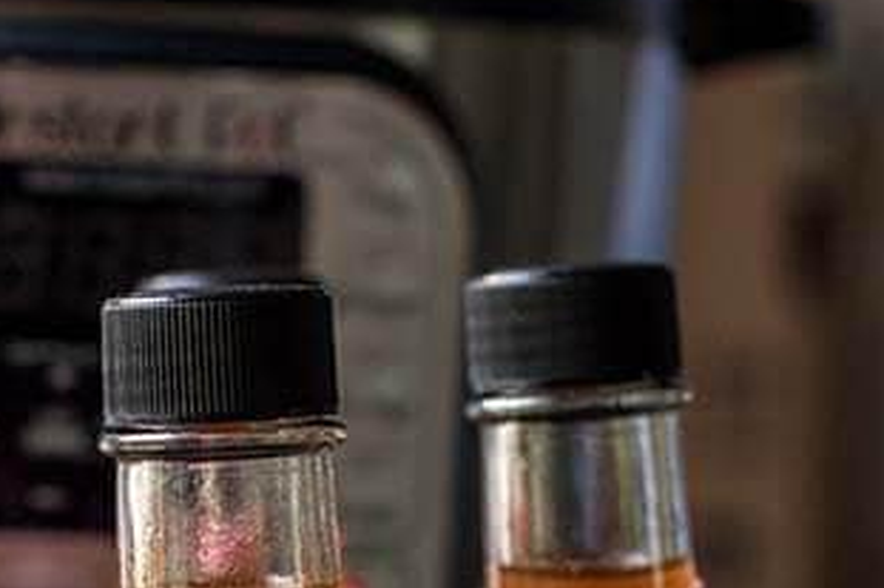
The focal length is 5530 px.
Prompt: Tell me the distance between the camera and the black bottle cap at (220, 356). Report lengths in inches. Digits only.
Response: 26.7

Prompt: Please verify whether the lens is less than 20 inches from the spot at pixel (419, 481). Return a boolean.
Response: False

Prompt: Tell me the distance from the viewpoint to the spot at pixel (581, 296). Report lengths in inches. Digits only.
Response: 28.8

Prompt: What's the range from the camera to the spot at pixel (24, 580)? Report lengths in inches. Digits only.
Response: 35.7

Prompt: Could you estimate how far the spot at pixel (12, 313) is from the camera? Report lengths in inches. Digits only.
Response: 35.7

